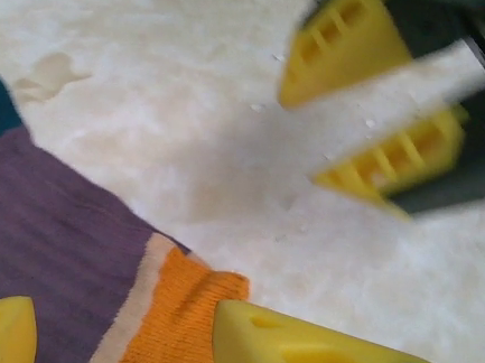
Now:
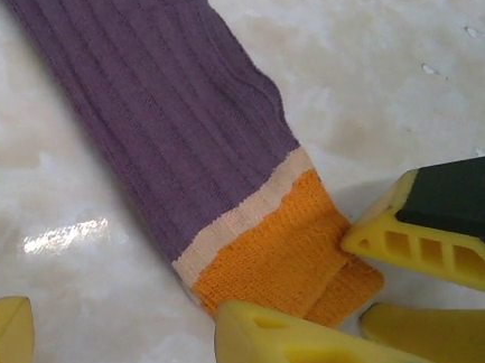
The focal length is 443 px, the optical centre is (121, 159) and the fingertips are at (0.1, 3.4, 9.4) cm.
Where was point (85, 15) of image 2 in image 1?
out of view
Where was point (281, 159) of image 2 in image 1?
[141, 254]
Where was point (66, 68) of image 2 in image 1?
out of view
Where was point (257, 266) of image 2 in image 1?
out of view
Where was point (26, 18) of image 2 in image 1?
out of view
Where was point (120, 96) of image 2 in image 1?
out of view
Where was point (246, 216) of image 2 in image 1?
[125, 327]
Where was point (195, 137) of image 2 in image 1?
[54, 277]
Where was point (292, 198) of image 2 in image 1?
[163, 285]
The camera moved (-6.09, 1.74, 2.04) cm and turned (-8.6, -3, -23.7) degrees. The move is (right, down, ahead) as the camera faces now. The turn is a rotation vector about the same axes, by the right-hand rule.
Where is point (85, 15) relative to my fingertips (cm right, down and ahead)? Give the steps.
In image 1: out of view, so can't triangulate
Depth by eye ≈ 17.8 cm
Right of the camera = (x - centre x) · depth / focal length = (85 - 121) · 17.8 / 443 = -1.4 cm
Down from the camera = (y - centre y) · depth / focal length = (15 - 159) · 17.8 / 443 = -5.8 cm
From the fingertips = (right, down, depth) - fingertips = (-1.4, -5.8, 17.8) - (0.1, 3.4, 9.4) = (-1.5, -9.2, 8.4) cm
Would closing now pinch that exact spot? no
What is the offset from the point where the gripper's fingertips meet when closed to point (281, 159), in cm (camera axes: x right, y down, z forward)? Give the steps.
In image 1: (141, 254)
Lens distortion: small
Without the rotation = (141, 254) rotated by (8.6, 3, 23.7) degrees = (137, 193)
Shift in x = 137 - 281 = -144 px
Pixels from centre = 137 - 121 = 16 px
Depth = (focal length · move right - pixels from centre · move ahead) / shift = (443 · (-6.09) - 16 · 2.04) / (-144) = (-2697.87 - 32.64) / (-144) = -2730.51 / (-144) = 19.0 cm
Right of the camera = (x - centre x) · depth / focal length = (281 - 121) · 19.0 / 443 = 6.9 cm
Down from the camera = (y - centre y) · depth / focal length = (159 - 159) · 19.0 / 443 = 0.0 cm
From the fingertips = (right, down, depth) - fingertips = (6.9, 0.0, 19.0) - (0.1, 3.4, 9.4) = (6.8, -3.4, 9.6) cm
Would closing now pinch that exact spot? no
